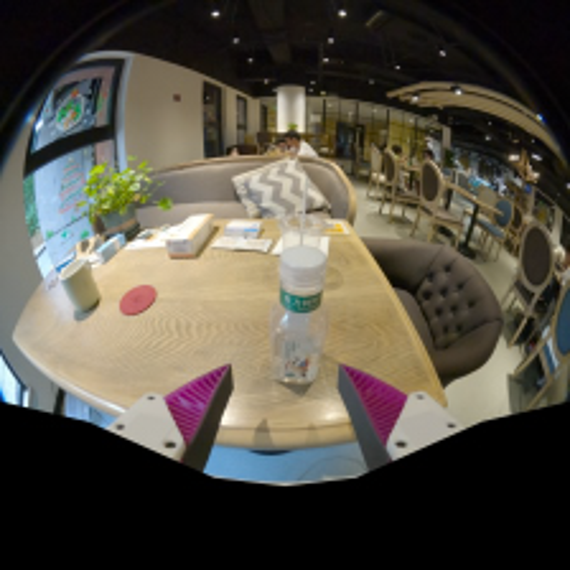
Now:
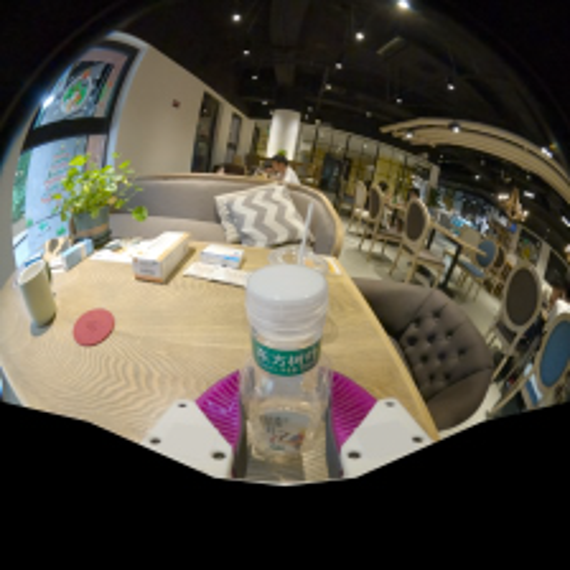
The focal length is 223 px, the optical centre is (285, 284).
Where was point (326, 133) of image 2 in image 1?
[334, 103]
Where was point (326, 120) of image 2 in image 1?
[332, 91]
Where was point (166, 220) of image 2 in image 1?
[189, 205]
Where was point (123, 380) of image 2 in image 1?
[167, 332]
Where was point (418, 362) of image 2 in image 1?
[433, 316]
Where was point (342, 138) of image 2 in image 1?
[350, 106]
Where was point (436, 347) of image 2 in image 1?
[448, 300]
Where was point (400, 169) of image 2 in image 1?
[413, 131]
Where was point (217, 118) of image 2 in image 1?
[221, 103]
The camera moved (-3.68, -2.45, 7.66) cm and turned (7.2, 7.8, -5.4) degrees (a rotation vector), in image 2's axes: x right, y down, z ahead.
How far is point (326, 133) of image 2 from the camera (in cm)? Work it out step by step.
In image 1: (334, 103)
Lens distortion: too large to triangulate
Depth ≈ 495.5 cm
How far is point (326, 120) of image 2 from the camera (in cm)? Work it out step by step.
In image 1: (332, 91)
Lens distortion: too large to triangulate
Depth ≈ 455.1 cm
